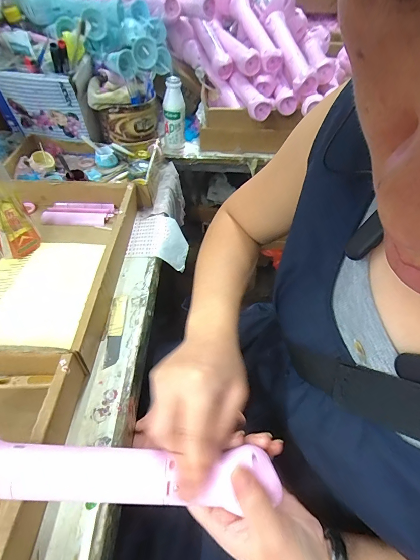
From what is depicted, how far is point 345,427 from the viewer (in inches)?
9.11

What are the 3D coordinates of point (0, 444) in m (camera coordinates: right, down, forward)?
(-0.166, 0.131, 0.246)

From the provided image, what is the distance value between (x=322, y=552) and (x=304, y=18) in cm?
111.4

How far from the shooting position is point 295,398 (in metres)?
0.290

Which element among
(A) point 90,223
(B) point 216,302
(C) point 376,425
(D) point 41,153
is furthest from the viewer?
(D) point 41,153

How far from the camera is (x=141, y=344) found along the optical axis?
1.363ft

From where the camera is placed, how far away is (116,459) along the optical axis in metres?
0.246

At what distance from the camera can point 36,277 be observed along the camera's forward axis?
461 mm

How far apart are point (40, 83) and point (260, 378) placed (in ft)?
2.186

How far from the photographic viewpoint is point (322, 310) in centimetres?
26.4

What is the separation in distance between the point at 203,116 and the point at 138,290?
1.669 feet

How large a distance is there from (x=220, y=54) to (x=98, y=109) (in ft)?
1.106

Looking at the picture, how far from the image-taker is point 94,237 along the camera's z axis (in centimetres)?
53.6

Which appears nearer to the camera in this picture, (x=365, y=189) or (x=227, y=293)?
(x=365, y=189)

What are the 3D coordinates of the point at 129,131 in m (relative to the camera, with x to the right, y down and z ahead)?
(-0.177, -0.327, 0.687)

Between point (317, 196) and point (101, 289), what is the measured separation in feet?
0.930

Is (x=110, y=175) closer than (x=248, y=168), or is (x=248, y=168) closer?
(x=110, y=175)

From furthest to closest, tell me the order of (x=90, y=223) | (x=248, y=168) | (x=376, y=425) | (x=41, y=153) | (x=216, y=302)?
(x=248, y=168) > (x=41, y=153) > (x=90, y=223) > (x=216, y=302) > (x=376, y=425)

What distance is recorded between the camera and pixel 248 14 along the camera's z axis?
79.0 cm

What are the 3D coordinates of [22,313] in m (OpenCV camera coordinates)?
(-0.247, 0.045, 0.407)

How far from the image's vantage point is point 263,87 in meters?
0.712

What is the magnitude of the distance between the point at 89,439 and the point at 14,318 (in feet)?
0.614

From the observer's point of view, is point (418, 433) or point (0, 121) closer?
point (418, 433)
